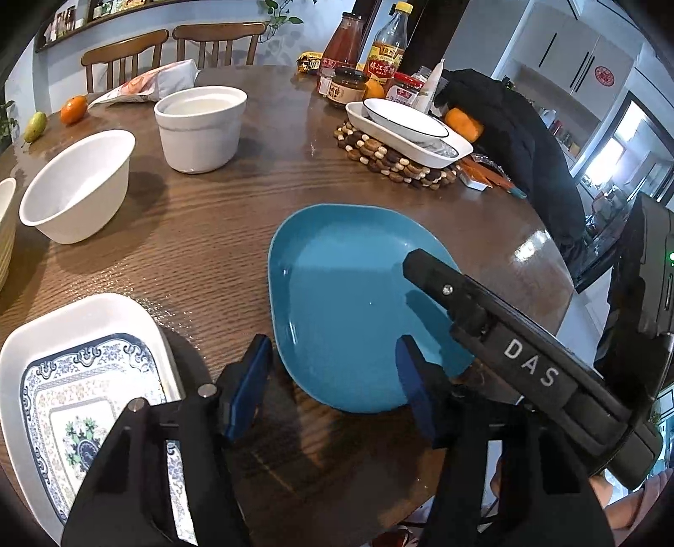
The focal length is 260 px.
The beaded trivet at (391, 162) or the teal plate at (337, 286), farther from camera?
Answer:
beaded trivet
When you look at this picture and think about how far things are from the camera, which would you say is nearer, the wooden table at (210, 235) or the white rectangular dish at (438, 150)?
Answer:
wooden table
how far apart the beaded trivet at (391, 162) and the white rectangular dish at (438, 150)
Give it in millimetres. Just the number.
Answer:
58
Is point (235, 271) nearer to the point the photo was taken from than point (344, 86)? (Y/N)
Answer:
Y.
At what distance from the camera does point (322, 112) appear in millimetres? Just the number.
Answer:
335
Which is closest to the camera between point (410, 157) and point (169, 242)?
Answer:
point (169, 242)
